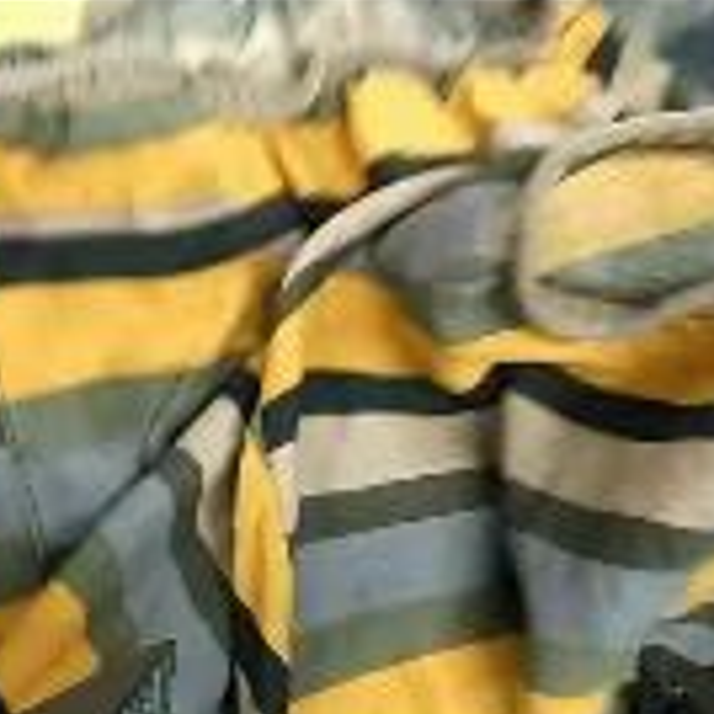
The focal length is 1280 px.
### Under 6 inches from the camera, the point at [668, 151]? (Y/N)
N

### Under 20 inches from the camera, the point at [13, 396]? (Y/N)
Y

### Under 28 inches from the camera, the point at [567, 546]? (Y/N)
Y

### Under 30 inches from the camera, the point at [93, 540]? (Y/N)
Y

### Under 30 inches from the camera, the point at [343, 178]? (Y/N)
Y

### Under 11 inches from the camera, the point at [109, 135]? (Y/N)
N

